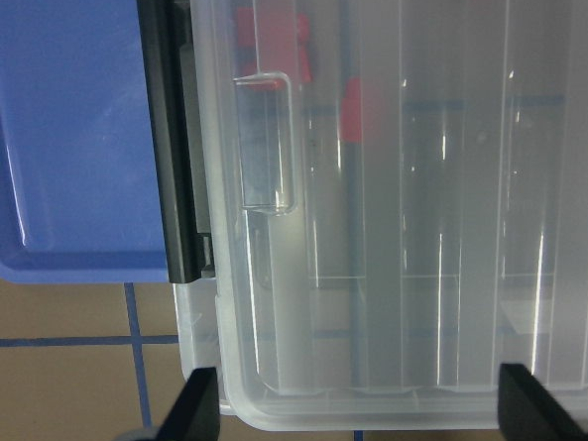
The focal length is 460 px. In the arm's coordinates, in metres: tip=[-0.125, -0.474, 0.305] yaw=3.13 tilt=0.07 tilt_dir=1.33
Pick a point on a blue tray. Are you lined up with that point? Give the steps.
Blue tray: at (80, 213)
Where the gripper would land: (338, 214)
Error right in the picture: about -0.261 m
Error up in the picture: about 0.006 m
Picture right, in the arm's axes = (cos(yaw), sin(yaw)) = (cos(3.13), sin(3.13)) = (-1.000, 0.012)
Picture up, in the arm's axes = (-sin(yaw), cos(yaw)) = (-0.012, -1.000)
Move = error right * picture right + error up * picture up = -0.261 * (-1.000, 0.012) + 0.006 * (-0.012, -1.000) = (0.261, -0.009) m
New position = tip + move = (-0.125, -0.474) + (0.261, -0.009) = (0.136, -0.483) m
Distance to move = sqrt(0.261^2 + (-0.009)^2) = 0.261 m
Lined up (within 0.02 m)? 0.261 >= 0.02, so no
